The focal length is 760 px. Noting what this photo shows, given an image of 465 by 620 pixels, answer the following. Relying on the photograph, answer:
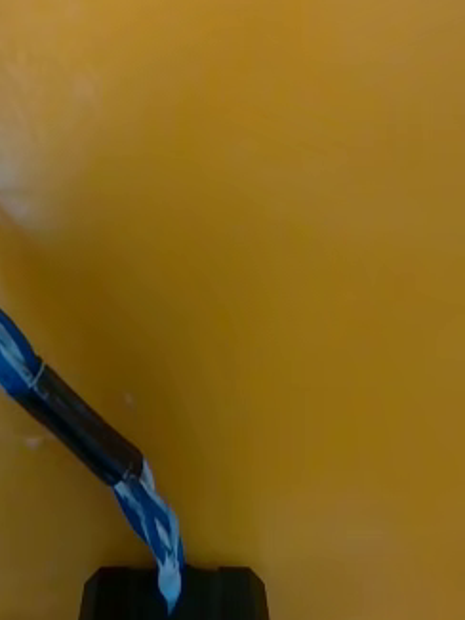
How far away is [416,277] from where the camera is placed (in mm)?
87

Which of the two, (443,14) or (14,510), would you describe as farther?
(14,510)

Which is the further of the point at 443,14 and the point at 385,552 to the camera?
the point at 385,552

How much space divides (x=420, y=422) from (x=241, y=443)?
2.2cm

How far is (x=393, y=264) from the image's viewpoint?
86 mm

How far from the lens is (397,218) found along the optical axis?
8.3 cm

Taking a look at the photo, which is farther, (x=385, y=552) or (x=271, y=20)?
(x=385, y=552)

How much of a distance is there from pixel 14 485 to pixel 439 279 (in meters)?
0.058

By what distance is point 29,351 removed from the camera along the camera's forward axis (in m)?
0.089

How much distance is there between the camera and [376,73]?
0.076 metres

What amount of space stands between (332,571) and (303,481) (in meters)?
0.016

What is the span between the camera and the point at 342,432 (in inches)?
3.77

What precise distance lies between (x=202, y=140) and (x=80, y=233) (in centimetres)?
1.7

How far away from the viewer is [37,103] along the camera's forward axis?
0.076 m

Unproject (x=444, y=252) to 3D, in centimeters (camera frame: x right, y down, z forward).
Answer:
(2.4, -0.7, 8.5)

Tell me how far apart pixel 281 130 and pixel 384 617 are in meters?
0.070

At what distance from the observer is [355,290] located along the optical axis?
87 mm

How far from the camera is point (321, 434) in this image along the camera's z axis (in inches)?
3.78

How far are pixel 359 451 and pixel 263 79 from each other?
0.157 ft

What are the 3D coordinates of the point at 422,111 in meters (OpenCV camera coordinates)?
(0.020, -0.021, 0.078)

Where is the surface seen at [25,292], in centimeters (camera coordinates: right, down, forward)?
(-2.4, -0.2, 8.6)
